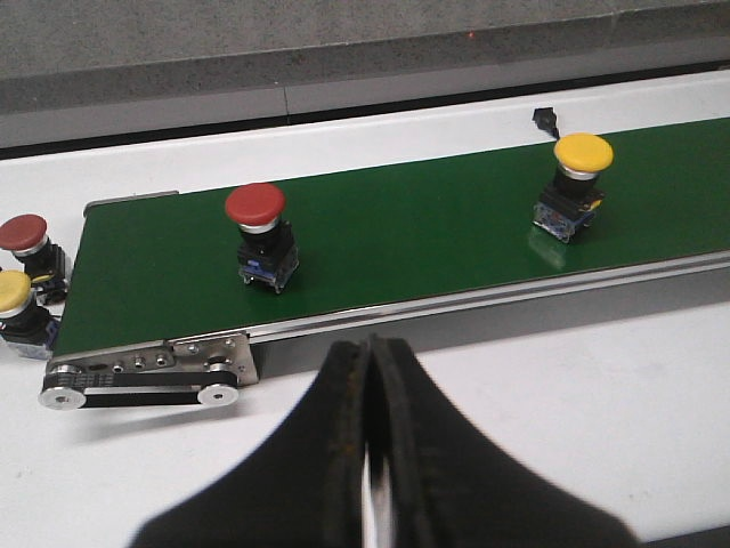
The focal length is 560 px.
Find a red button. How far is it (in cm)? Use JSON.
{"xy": [254, 204], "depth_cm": 35.2}
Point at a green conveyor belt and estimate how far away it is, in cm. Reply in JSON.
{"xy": [399, 233], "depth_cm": 43.8}
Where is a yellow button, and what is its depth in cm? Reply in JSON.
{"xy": [578, 151], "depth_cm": 38.0}
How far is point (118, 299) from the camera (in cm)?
40.3
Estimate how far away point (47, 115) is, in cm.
60.6
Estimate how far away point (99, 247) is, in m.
0.440
